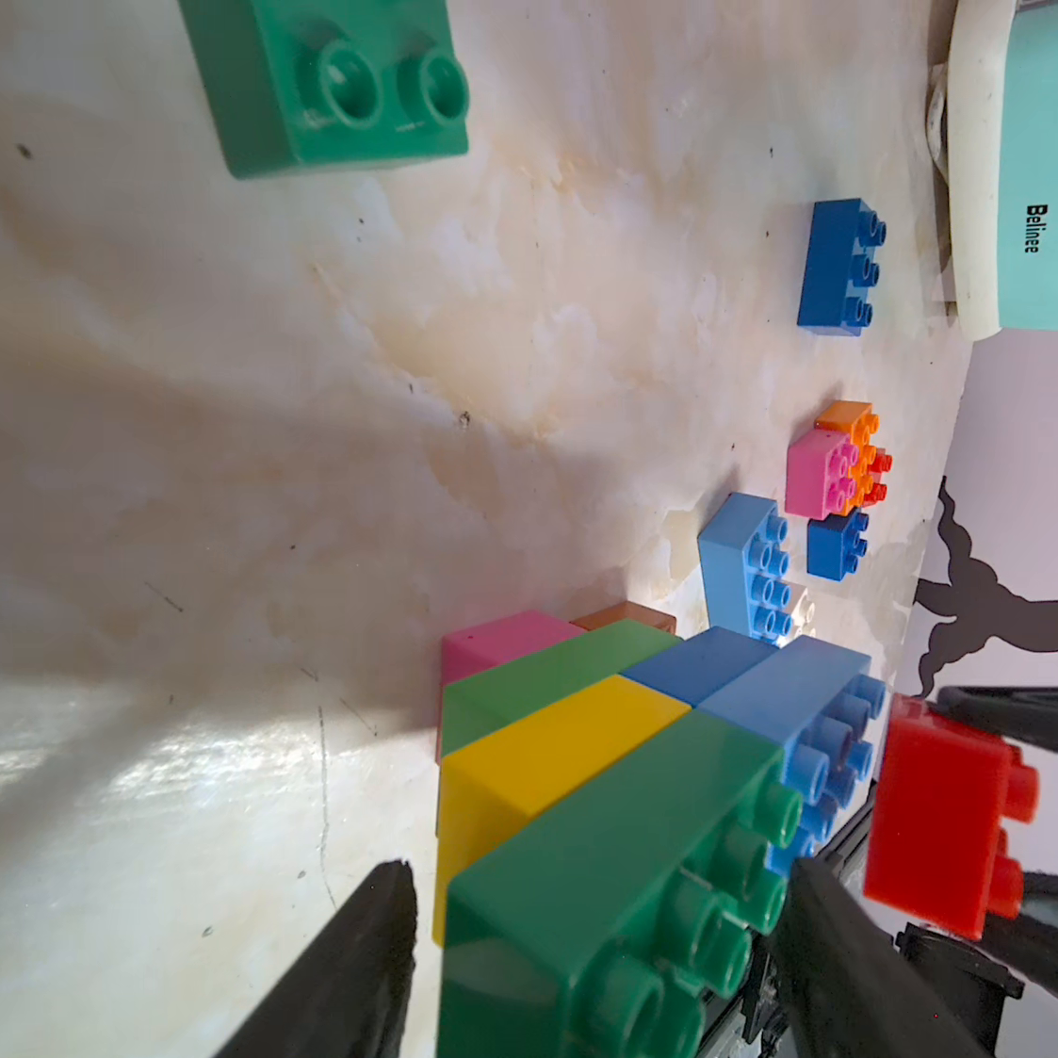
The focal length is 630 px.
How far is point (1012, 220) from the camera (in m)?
0.410
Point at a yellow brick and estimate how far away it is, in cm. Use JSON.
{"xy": [507, 774], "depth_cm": 9.4}
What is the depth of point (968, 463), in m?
0.715
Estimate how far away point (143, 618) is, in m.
0.094
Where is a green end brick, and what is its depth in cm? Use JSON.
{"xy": [332, 84], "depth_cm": 8.1}
